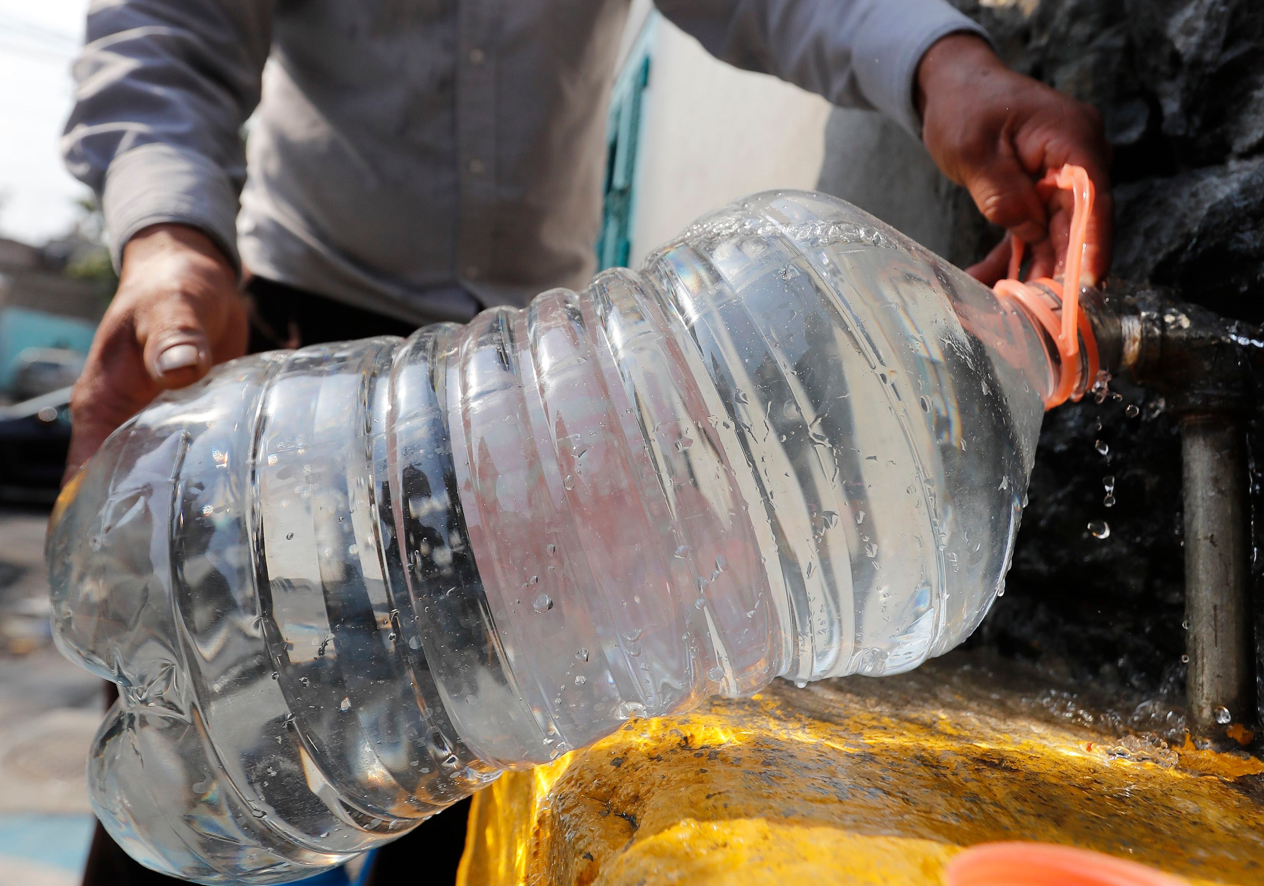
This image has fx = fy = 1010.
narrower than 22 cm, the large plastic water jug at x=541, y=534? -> yes
